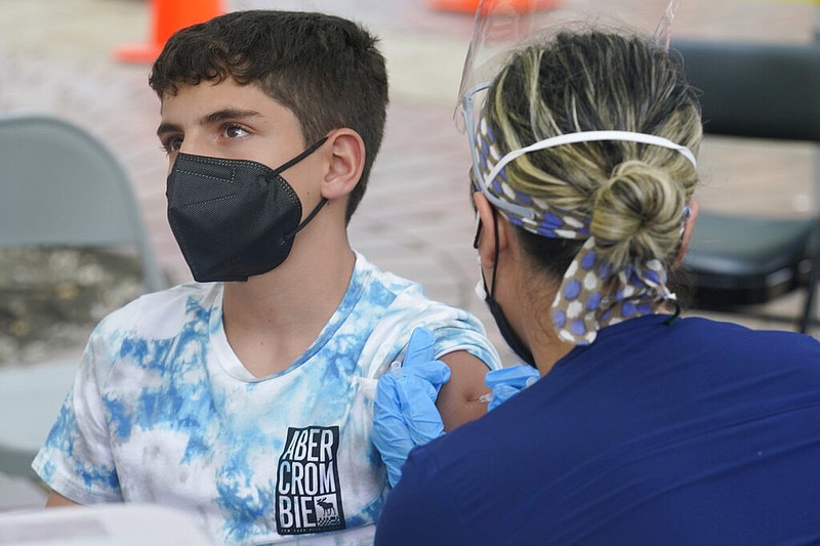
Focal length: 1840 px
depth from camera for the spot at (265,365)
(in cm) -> approximately 155.7 cm
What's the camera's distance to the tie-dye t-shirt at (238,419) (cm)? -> approximately 152.1 cm
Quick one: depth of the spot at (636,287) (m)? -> approximately 1.293 m
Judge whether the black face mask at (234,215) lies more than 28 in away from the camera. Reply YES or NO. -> YES
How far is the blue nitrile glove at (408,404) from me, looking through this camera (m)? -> approximately 1.456 m
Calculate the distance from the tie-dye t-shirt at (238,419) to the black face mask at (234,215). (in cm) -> approximately 17.2 cm
